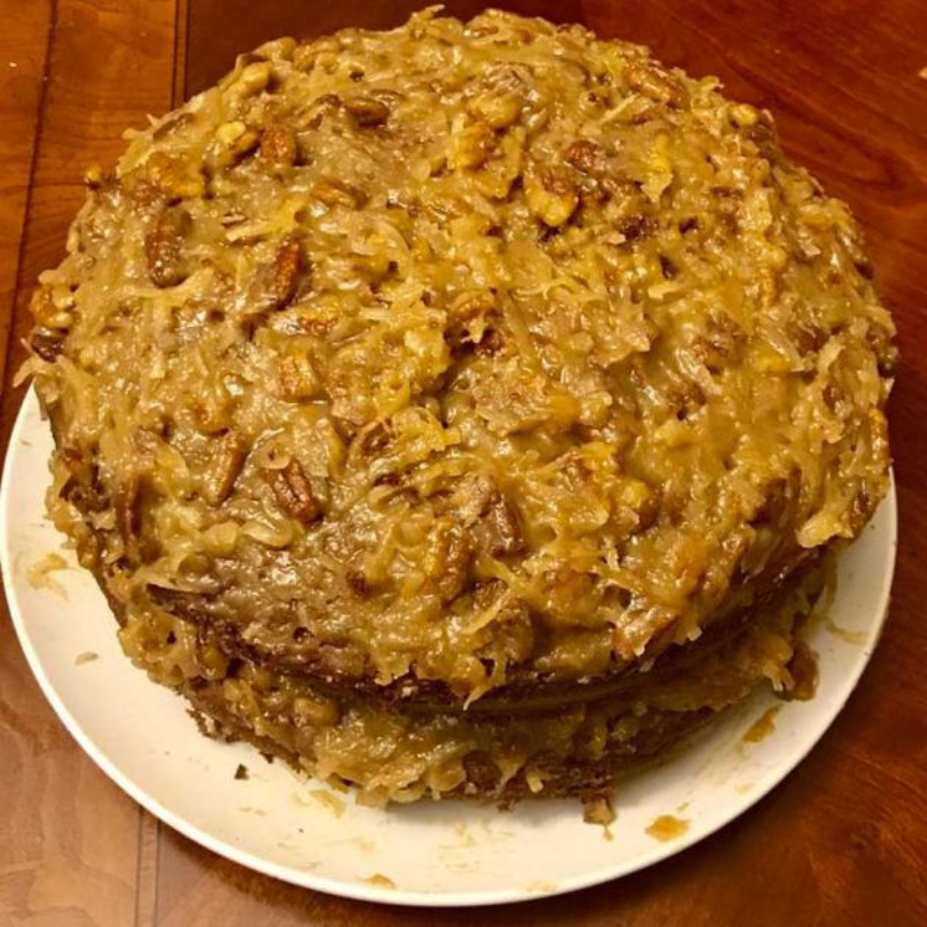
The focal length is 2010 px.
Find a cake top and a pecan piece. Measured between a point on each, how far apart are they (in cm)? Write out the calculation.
Cake top: pixel (461, 359), depth ≈ 53.5 cm
Pecan piece: pixel (168, 247), depth ≈ 55.1 cm
Difference across the image ≈ 8.6 cm
Depth difference = 55.1 − 53.5 = 1.6 cm
Total distance = √(difference across the image² + depth difference²) = √(8.6² + 1.6²) = 8.7 cm
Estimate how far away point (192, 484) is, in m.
0.53
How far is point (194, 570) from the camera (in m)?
0.53
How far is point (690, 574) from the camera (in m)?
0.52
